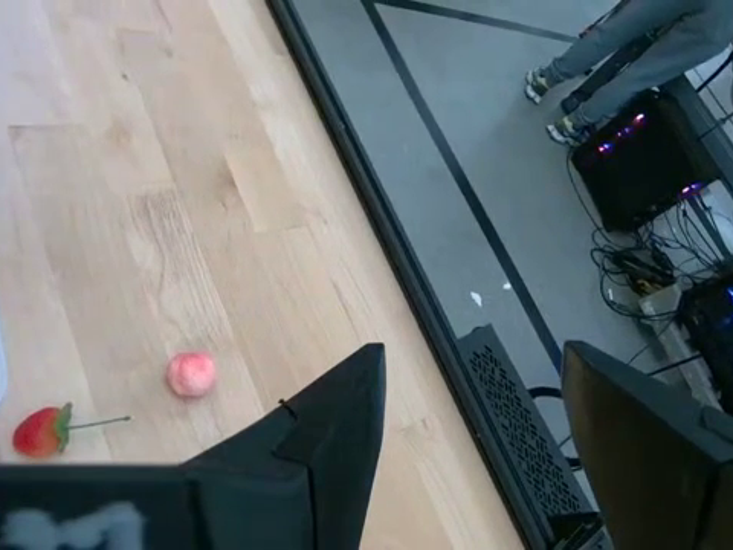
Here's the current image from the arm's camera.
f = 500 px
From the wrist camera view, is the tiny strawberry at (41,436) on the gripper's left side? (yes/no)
yes
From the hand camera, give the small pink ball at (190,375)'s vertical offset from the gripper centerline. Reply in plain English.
About 4.5 in down.
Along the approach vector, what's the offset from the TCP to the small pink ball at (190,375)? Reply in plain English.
Estimated 7.0 in.
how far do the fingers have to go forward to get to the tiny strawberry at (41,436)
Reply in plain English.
About 4.9 in along the axis.
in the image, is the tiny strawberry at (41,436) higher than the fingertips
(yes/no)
No.
